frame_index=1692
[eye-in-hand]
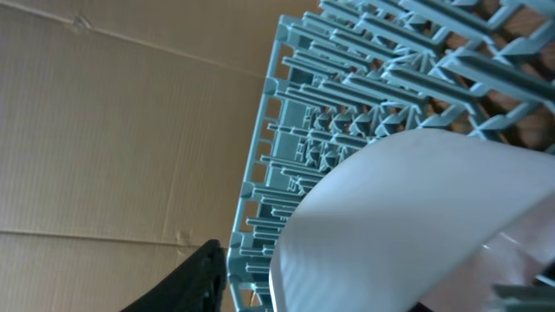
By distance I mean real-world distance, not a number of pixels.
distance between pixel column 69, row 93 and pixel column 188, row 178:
26 centimeters
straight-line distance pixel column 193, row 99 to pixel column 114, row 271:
38 centimeters
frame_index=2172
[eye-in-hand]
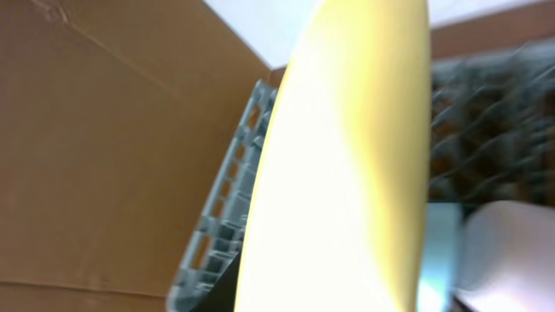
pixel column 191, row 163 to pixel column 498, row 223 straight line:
52 centimeters
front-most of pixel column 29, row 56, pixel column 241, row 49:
pixel column 29, row 56
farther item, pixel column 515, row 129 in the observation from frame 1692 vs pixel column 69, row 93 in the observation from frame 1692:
pixel column 69, row 93 in the observation from frame 1692
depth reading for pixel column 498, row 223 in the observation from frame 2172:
23 centimeters
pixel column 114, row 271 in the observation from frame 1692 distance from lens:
56 centimeters
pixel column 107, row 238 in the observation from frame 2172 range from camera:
49 centimeters
